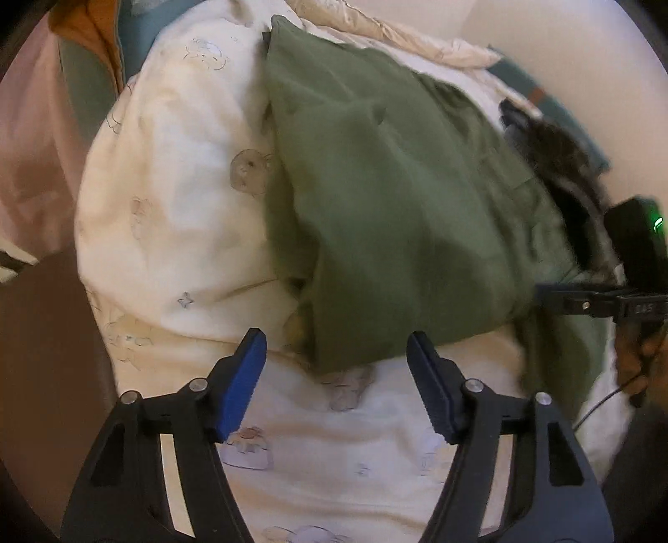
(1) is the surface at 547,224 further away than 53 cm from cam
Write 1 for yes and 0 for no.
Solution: 0
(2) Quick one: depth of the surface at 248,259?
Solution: 15.5 cm
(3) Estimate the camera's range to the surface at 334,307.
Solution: 13.0 cm
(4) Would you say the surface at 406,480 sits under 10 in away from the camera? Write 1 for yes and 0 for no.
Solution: 1
